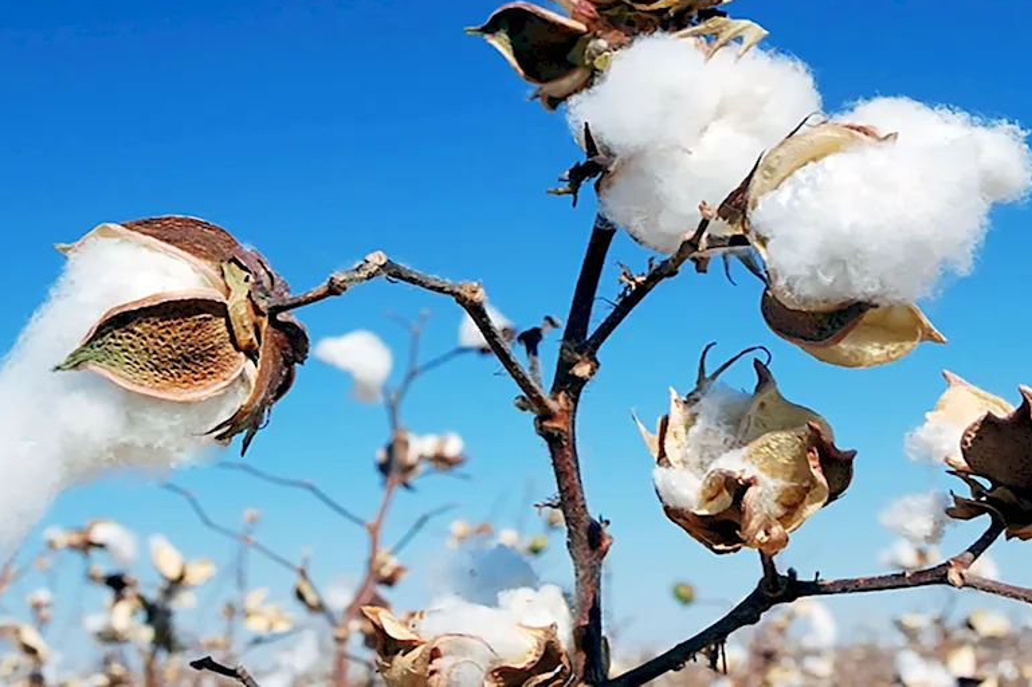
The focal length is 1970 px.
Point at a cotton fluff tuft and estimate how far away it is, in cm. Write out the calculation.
Location: (894, 203)
Edges: (770, 265), (1023, 141)
Apparent span = √((1023 − 770)² + (265 − 141)²) = 282 px
Actual span ≈ 5.4 cm
Depth = focal length × actual span ÷ apparent span = 1970 × 5.4 ÷ 282 = 37.7 cm
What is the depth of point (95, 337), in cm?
37.5
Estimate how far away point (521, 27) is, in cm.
42.6
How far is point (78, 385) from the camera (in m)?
0.379
